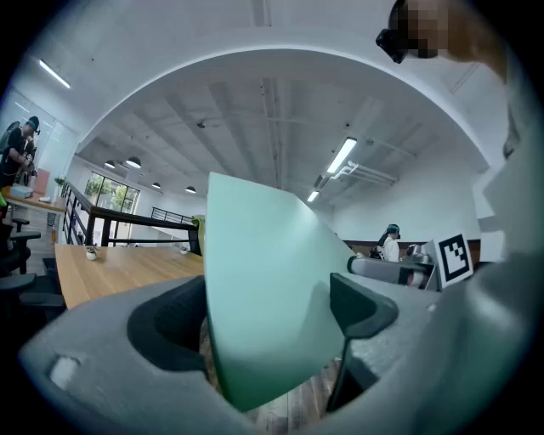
Need to know if point (280, 132) is further from the camera than point (314, 159).
Answer: no
What's the additional depth of point (189, 147) compared with point (163, 134)?
Answer: 94 cm
What's the range from the camera to point (352, 186)?
Answer: 378 cm
At what distance from the camera does point (370, 166) appear?
Answer: 271 cm
